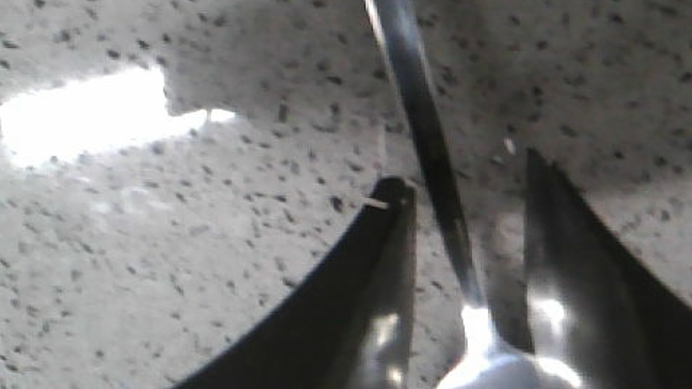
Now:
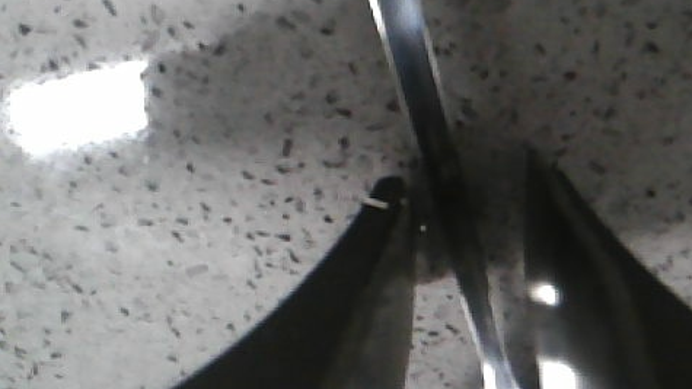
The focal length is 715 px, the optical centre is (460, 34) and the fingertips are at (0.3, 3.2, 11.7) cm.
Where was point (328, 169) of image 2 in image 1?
[321, 133]
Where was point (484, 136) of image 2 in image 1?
[464, 102]
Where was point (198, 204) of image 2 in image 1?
[200, 167]
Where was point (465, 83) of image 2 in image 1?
[446, 52]
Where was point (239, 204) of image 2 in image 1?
[238, 167]
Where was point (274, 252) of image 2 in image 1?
[272, 213]
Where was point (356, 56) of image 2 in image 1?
[345, 27]
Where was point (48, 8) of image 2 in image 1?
out of view
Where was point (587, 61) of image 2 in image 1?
[558, 32]
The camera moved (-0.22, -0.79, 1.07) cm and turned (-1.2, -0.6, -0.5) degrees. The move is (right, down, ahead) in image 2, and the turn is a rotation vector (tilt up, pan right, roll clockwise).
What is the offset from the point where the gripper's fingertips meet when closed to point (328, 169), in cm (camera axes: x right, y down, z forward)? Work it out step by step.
In image 1: (321, 133)
Lens distortion: small
Without the rotation = (321, 133) rotated by (1.2, 0.6, 0.5) degrees = (328, 116)
Disparity in y = 116 − 169 = -53 px
Pixels from centre = 116 − 34 = 82 px
Depth = (focal length × move down − pixels from centre × move ahead) / disparity = (715 × (-0.79) − 82 × 1.07) / (-53) = (-564.85 − 87.74) / (-53) = -652.59 / (-53) = 12.3 cm
Right of the camera = (x − centre x) × depth / focal length = (328 − 460) × 12.3 / 715 = -2.3 cm
Down from the camera = (y − centre y) × depth / focal length = (169 − 34) × 12.3 / 715 = 2.3 cm
Offset = (right, down, depth) − fingertips = (-2.3, 2.3, 12.3) − (0.3, 3.2, 11.7) = (-2.6, -0.9, 0.6) cm
If I closed now, would that point be between the fingertips? maybe
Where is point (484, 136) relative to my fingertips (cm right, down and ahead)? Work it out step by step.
In image 1: (464, 102)
Lens distortion: small
Without the rotation = (464, 102) rotated by (1.2, 0.6, 0.5) degrees = (471, 87)
Disparity in y = 87 − 136 = -49 px
Pixels from centre = 87 − 34 = 53 px
Depth = (focal length × move down − pixels from centre × move ahead) / disparity = (715 × (-0.79) − 53 × 1.07) / (-49) = (-564.85 − 56.71) / (-49) = -621.56 / (-49) = 12.7 cm
Right of the camera = (x − centre x) × depth / focal length = (484 − 460) × 12.7 / 715 = 0.4 cm
Down from the camera = (y − centre y) × depth / focal length = (136 − 34) × 12.7 / 715 = 1.8 cm
Offset = (right, down, depth) − fingertips = (0.4, 1.8, 12.7) − (0.3, 3.2, 11.7) = (0.1, -1.4, 1.0) cm
If I closed now, would that point be between the fingertips? maybe
